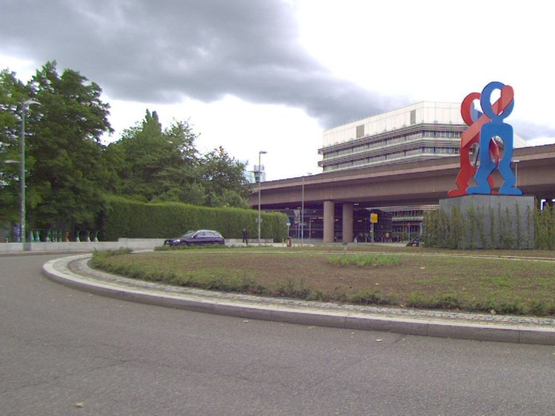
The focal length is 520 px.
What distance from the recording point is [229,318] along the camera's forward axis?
849 centimetres

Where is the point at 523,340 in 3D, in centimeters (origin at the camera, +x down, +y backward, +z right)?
(169, -656, 327)

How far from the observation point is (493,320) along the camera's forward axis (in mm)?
7531

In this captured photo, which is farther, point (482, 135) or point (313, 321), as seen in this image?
point (482, 135)

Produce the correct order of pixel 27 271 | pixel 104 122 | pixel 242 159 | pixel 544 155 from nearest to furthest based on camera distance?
pixel 27 271 < pixel 104 122 < pixel 544 155 < pixel 242 159

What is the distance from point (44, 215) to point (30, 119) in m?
7.39

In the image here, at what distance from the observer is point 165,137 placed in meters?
61.9

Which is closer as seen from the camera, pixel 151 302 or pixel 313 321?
pixel 313 321

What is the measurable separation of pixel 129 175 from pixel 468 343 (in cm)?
5962

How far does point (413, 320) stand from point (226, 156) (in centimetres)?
6606

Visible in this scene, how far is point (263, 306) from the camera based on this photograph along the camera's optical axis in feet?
27.8

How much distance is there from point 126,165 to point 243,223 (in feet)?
50.2

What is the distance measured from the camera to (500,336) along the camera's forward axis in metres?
6.64

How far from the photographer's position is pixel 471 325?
6838 mm

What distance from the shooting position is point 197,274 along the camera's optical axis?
38.3ft

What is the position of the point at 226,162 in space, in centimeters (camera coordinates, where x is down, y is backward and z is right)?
(-575, -6905, -666)

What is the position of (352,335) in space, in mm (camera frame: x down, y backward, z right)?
(1711, -7049, 1045)

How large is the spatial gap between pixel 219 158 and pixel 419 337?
62826 mm

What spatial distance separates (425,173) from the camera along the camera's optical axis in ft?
255

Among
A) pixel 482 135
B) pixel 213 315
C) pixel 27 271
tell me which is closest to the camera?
pixel 213 315

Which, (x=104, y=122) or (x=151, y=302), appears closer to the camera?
(x=151, y=302)

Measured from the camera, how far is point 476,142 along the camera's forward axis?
75.6 feet

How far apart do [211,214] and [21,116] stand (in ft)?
74.5
